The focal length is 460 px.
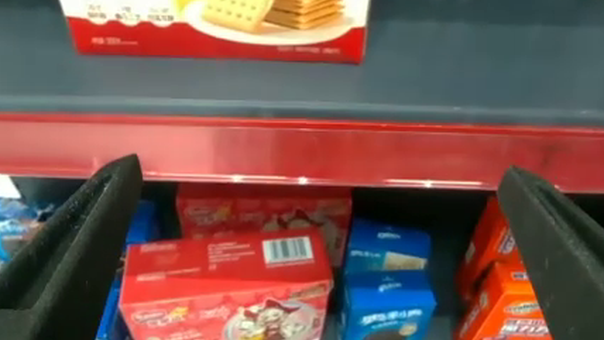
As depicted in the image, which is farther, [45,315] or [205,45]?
[205,45]

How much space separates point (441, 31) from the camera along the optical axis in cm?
36.3

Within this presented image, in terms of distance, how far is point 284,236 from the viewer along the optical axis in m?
0.544

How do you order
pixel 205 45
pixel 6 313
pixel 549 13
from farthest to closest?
pixel 549 13 → pixel 205 45 → pixel 6 313

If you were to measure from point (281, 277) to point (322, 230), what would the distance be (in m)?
0.134

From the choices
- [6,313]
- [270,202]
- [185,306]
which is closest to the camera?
[6,313]

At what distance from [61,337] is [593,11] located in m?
0.450

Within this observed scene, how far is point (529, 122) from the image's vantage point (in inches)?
11.18

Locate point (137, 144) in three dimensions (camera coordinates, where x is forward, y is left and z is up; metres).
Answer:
(0.282, 0.101, 0.015)

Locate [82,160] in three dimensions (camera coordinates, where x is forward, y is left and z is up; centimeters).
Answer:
(28.8, 13.9, 0.6)

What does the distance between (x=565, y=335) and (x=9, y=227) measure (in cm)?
70.8

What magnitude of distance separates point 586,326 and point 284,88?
233 mm

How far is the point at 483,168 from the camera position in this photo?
0.943 feet

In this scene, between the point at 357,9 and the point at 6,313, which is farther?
the point at 357,9

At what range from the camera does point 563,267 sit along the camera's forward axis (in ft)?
0.326

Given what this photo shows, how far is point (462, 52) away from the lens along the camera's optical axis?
0.340 metres

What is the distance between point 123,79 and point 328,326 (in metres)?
0.437

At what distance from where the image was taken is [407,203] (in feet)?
2.489

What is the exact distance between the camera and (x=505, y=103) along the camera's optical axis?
11.47 inches

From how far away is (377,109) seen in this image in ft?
0.932

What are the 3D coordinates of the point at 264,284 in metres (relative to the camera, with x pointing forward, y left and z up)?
(0.491, 0.042, -0.123)

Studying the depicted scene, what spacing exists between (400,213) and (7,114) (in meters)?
0.580
